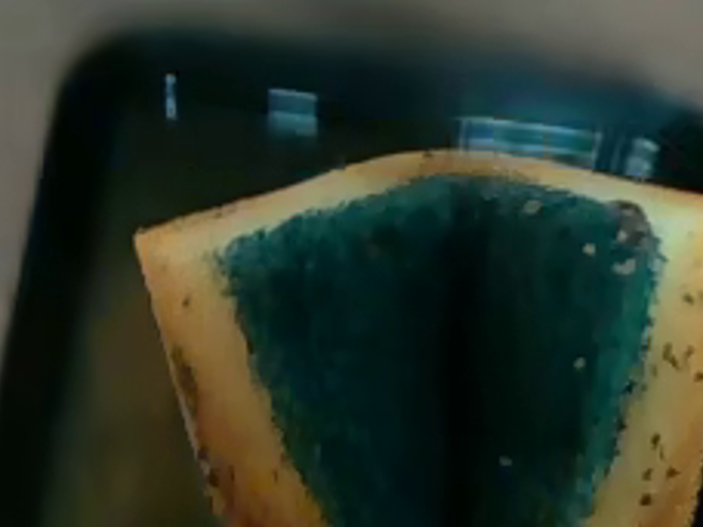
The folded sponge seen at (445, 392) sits 3.0 inches from the camera.
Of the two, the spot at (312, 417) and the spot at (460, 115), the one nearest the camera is the spot at (312, 417).
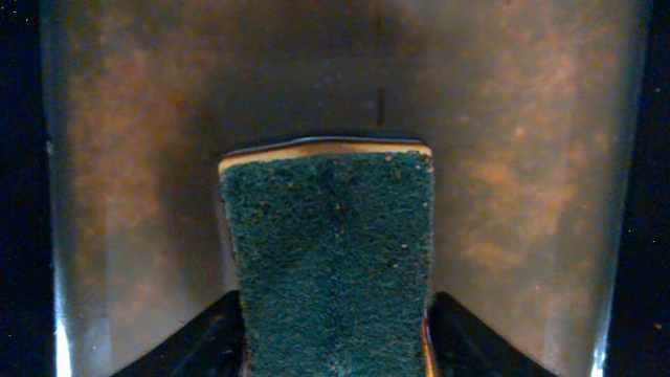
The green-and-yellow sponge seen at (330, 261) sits 3.1 inches from the camera.
